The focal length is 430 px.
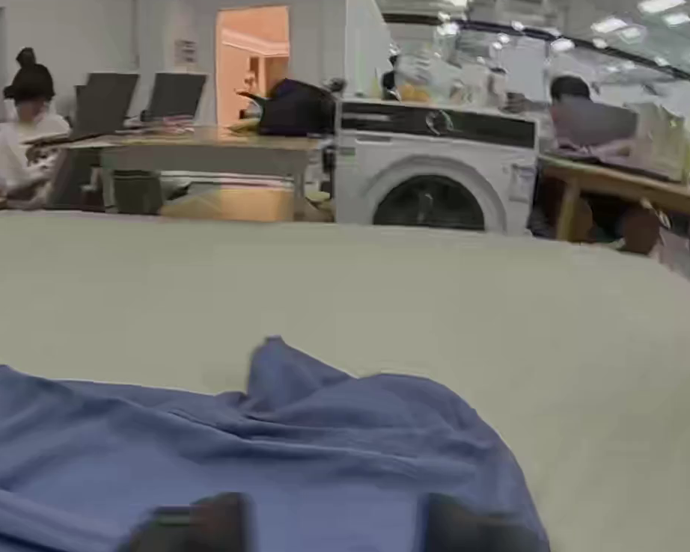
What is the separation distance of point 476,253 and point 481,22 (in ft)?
24.896

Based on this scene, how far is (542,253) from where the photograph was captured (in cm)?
84.1

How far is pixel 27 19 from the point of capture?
11.289ft

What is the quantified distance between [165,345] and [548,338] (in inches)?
18.17

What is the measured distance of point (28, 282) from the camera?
0.580 m

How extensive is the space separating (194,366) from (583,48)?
8.176 meters

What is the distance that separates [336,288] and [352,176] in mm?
707

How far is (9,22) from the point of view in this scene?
321.9 centimetres

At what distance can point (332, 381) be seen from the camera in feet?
1.140

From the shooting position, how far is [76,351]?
16.16 inches

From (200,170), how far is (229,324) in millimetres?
896

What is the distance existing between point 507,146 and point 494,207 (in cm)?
18.4

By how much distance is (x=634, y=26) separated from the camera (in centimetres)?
543.5

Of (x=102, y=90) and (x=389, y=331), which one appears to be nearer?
(x=389, y=331)

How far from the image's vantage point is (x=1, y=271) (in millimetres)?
621

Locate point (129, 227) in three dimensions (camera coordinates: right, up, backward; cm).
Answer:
(-49.8, 12.2, -90.7)

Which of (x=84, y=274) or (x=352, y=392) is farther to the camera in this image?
(x=84, y=274)

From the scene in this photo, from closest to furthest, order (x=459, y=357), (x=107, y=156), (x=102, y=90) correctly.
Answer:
1. (x=459, y=357)
2. (x=102, y=90)
3. (x=107, y=156)

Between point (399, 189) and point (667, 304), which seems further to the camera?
point (399, 189)

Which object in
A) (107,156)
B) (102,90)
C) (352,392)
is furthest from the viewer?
(107,156)

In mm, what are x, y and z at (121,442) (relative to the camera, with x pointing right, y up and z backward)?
(-174, -127, -284)

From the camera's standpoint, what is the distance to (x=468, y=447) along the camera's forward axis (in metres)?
0.289

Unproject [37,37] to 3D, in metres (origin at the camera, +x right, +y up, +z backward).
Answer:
(-3.555, 2.913, -3.659)
